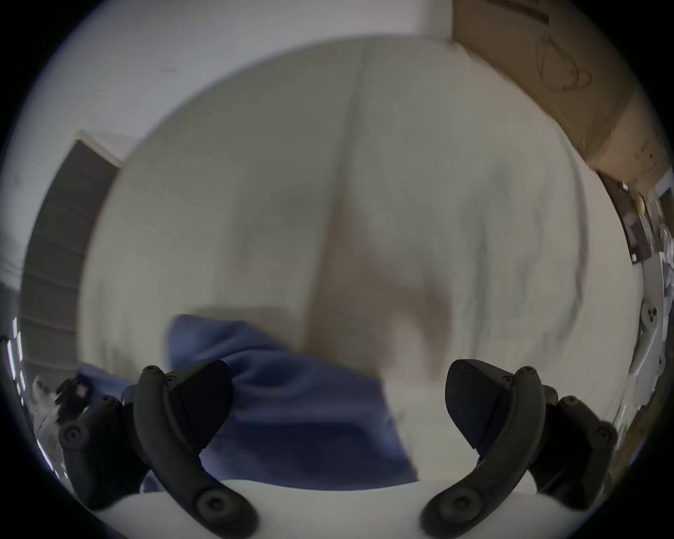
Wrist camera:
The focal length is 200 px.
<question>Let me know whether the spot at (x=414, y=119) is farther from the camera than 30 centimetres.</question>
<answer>No</answer>
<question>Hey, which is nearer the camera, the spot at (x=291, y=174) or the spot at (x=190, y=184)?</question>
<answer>The spot at (x=291, y=174)</answer>
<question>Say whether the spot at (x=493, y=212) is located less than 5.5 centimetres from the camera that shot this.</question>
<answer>No</answer>
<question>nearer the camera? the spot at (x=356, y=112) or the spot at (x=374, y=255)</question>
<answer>The spot at (x=374, y=255)</answer>
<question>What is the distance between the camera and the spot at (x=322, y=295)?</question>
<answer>10.7 centimetres</answer>
